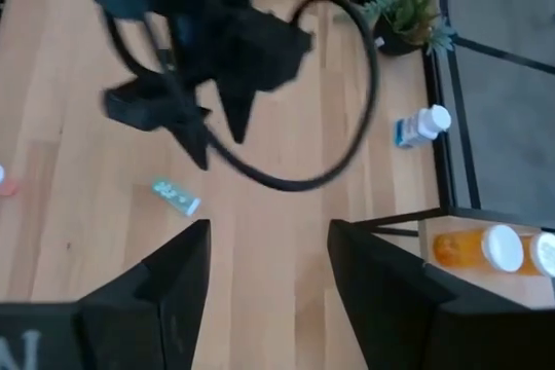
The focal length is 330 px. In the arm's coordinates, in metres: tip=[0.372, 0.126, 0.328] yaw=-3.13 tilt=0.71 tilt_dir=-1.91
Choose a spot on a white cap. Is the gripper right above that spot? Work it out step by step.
White cap: pixel (503, 245)
Spot straight below the gripper: (166, 274)
Offset right in the picture ~ 0.301 m
Offset up in the picture ~ 0.025 m
Picture right, in the arm's axes = (cos(yaw), sin(yaw)) = (cos(-3.13), sin(-3.13)) = (-1.000, -0.012)
Picture up, in the arm's axes = (-sin(yaw), cos(yaw)) = (0.012, -1.000)
Move = offset right * picture right + offset up * picture up = 0.301 * (-1.000, -0.012) + 0.025 * (0.012, -1.000) = (-0.301, -0.029) m
New position = tip + move = (0.372, 0.126) + (-0.301, -0.029) = (0.071, 0.097) m
Distance to move = sqrt((-0.301)**2 + (-0.029)**2) = 0.302 m
Lined up (within 0.02 m)? 0.302 >= 0.02, so no
